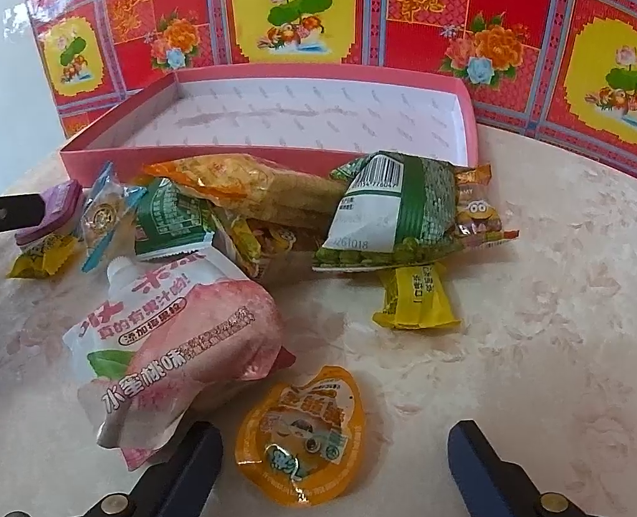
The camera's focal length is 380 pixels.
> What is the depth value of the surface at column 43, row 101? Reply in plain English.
Roughly 16.6 inches from the viewpoint.
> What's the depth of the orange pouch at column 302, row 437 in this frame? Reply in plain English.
Approximately 3.8 inches.
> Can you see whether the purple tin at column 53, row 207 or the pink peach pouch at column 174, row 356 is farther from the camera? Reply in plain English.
The purple tin sits farther back.
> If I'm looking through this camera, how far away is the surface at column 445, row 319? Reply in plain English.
Estimated at 5.1 inches.
